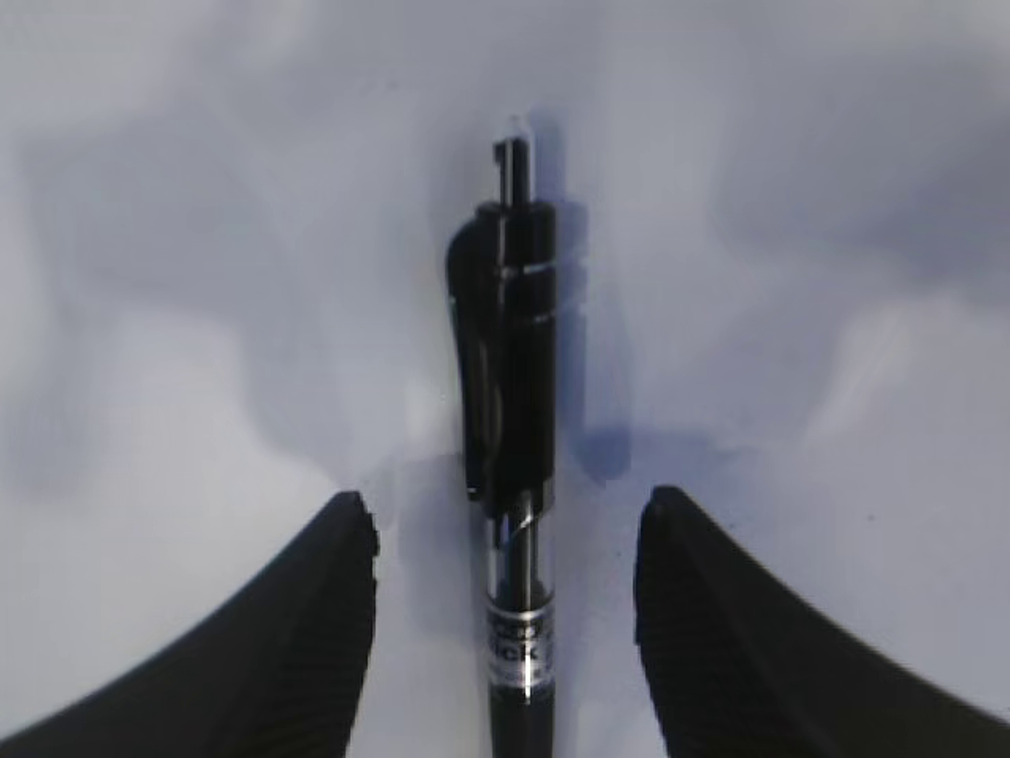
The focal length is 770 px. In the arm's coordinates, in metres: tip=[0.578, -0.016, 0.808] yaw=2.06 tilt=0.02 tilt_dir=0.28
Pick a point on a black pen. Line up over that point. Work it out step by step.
Black pen: at (513, 474)
Where the gripper would land: (500, 511)
Offset right in the image ~ 0.002 m
Offset up in the image ~ 0.007 m
Image right, in the arm's axes = (cos(yaw), sin(yaw)) = (cos(2.06), sin(2.06)) = (-0.470, 0.883)
Image up, in the arm's axes = (-sin(yaw), cos(yaw)) = (-0.883, -0.470)
Move = offset right * image right + offset up * image up = 0.002 * (-0.470, 0.883) + 0.007 * (-0.883, -0.470) = (-0.007, -0.002) m
Goal = tip + move = (0.578, -0.016) + (-0.007, -0.002) = (0.571, -0.018) m
Distance to move = sqrt((-0.007)**2 + (-0.002)**2) = 0.007 m
Lined up to begin with (within 0.02 m)? 0.007 < 0.02, so yes
